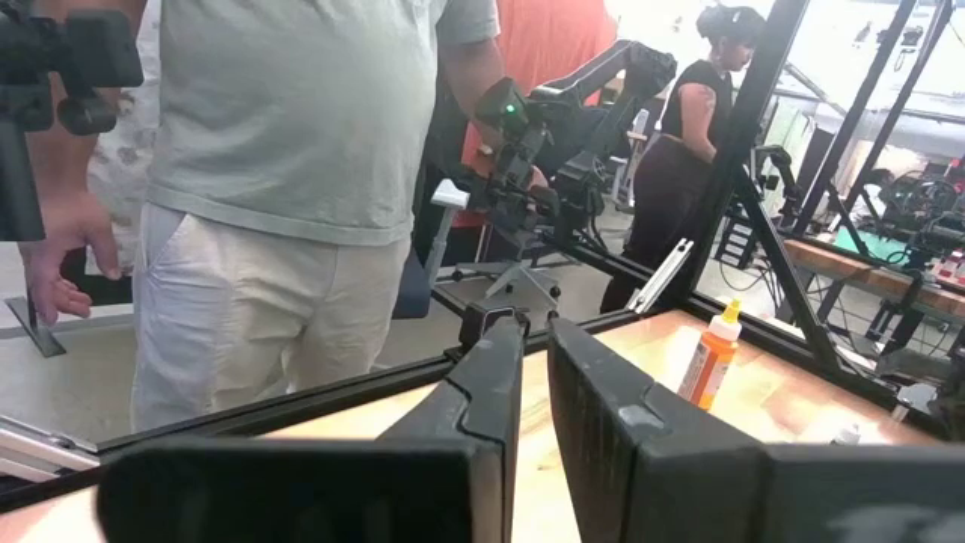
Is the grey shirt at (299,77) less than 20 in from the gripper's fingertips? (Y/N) Y.
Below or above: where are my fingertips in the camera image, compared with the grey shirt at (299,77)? Below.
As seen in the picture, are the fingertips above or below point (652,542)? Above.
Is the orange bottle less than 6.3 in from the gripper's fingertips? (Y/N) N.
